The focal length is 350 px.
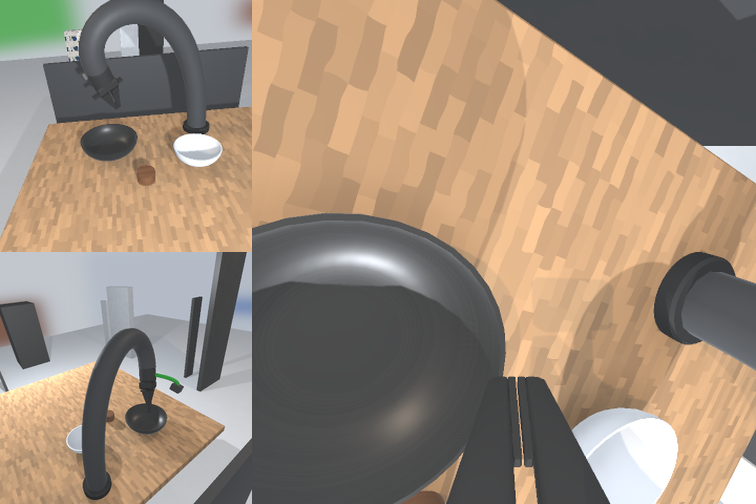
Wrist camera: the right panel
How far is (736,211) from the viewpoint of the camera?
13.93 inches

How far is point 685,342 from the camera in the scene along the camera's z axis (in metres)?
0.342

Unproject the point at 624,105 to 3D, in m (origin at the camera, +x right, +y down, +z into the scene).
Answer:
(0.089, -0.108, 0.262)

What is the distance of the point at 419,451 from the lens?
0.728ft

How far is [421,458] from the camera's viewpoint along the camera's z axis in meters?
0.219

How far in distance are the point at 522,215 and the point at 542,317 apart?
87 millimetres

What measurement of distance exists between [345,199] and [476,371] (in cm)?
13.2

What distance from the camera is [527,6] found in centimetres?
45.2

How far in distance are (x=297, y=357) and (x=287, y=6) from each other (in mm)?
185

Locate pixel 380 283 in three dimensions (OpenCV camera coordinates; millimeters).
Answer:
(-76, 19, 211)

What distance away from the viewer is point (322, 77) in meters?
0.174

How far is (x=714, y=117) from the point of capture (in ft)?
1.883

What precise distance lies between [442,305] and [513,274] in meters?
0.061

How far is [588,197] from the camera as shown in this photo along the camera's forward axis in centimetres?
26.9

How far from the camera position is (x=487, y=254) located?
0.801 ft

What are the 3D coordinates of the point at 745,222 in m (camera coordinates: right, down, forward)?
(0.243, -0.030, 0.364)
